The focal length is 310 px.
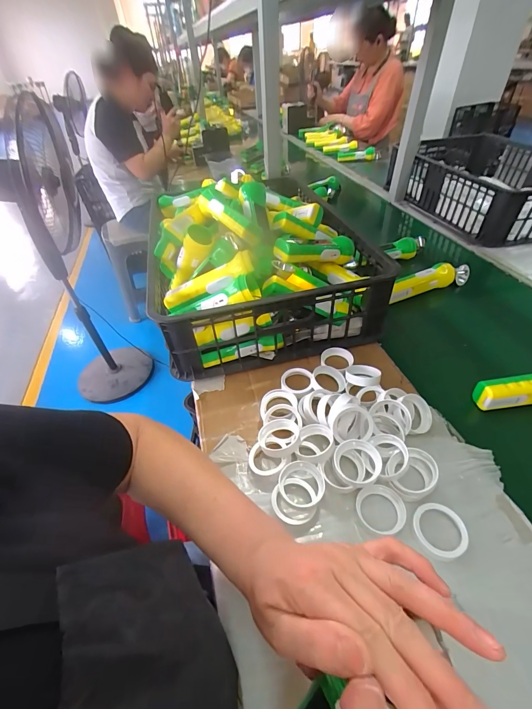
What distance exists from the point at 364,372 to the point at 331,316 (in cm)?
10.7

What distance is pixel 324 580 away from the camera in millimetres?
190

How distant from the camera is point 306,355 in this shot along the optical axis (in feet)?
1.787

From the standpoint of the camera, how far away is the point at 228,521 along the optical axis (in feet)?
0.908

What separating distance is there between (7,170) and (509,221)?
138.6cm

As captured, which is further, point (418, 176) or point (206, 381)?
point (418, 176)

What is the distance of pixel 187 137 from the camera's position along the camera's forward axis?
186.7 cm

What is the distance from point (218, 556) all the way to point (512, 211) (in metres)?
0.957

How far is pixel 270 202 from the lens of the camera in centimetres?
70.8

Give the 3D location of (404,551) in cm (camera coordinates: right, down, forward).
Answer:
(9.5, 13.5, 21.5)

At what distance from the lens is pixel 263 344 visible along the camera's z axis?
52.7 centimetres

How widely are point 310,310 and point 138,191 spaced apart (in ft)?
4.848

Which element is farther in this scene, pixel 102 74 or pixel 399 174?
pixel 102 74

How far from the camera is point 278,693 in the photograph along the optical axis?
10.34 inches

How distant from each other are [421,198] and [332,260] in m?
0.655

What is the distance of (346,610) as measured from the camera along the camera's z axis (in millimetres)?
177

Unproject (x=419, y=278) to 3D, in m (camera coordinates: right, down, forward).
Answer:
(0.322, -0.160, 0.655)

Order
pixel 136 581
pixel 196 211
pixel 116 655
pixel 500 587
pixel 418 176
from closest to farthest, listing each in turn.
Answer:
pixel 116 655
pixel 136 581
pixel 500 587
pixel 196 211
pixel 418 176

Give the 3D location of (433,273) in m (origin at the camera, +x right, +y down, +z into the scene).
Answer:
(0.357, -0.172, 0.667)

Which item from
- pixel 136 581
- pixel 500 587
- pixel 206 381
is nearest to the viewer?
pixel 136 581

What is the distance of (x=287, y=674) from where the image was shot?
10.66 inches

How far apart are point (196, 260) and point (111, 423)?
33.4 cm

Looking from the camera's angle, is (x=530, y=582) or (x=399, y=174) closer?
(x=530, y=582)
